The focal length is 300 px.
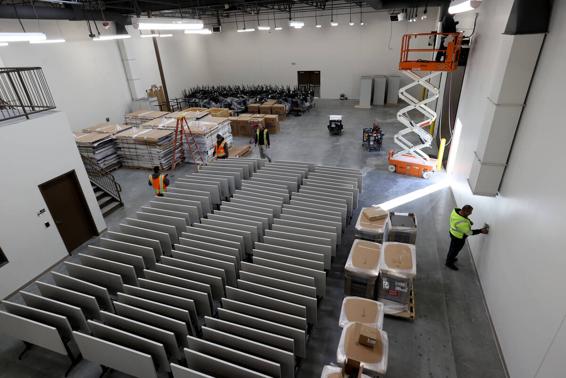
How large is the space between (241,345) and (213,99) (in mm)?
17821

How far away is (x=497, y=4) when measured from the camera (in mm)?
6000

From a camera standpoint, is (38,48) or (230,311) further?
(38,48)

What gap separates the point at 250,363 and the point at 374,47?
2114 centimetres

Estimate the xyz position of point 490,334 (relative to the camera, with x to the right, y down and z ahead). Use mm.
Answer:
(3315, 2319, 4848)

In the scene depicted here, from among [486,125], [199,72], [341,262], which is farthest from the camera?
[199,72]

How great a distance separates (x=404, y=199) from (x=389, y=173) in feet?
6.33

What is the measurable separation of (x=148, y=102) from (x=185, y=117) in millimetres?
5064

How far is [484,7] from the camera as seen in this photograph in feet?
23.6

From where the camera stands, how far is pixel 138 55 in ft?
56.6

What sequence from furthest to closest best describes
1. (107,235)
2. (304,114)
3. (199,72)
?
(199,72), (304,114), (107,235)

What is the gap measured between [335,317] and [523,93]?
463cm

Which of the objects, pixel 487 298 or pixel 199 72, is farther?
pixel 199 72

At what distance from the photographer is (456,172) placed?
28.7 feet

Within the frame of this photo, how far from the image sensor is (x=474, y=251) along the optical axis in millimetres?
6391

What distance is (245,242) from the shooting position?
19.5 feet

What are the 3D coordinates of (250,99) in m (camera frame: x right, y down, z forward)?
(-2.13, -5.81, 19.70)

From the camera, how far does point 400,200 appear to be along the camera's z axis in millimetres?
8805

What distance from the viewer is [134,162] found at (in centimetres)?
1224

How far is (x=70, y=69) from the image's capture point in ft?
44.6

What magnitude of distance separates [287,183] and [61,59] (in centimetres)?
1240

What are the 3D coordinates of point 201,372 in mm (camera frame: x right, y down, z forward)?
(-1016, 2275, 3764)

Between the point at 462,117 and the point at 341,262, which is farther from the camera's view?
the point at 462,117
